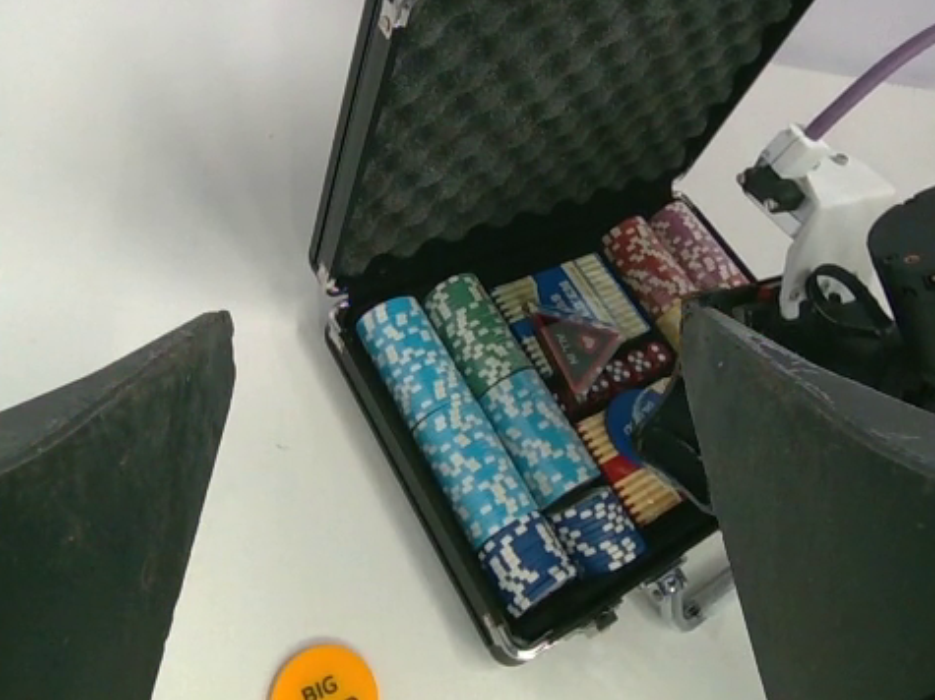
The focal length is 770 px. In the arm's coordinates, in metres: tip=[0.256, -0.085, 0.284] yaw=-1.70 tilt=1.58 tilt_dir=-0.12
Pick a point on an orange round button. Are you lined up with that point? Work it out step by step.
Orange round button: at (325, 677)
Going straight down, the gripper lands at: (292, 648)
Error right in the image ≈ 0.017 m
Error up in the image ≈ -0.011 m
Image right, in the arm's axes = (cos(yaw), sin(yaw)) = (cos(-1.70), sin(-1.70)) = (-0.129, -0.992)
Image up, in the arm's axes = (-sin(yaw), cos(yaw)) = (0.992, -0.129)
Move = error right * image right + error up * image up = 0.017 * (-0.129, -0.992) + (-0.011) * (0.992, -0.129) = (-0.013, -0.015) m
New position = tip + move = (0.256, -0.085) + (-0.013, -0.015) = (0.243, -0.100) m
Distance to move = sqrt((-0.013)^2 + (-0.015)^2) = 0.01985 m
Lined up (within 0.02 m)? 0.01985 < 0.02, so yes
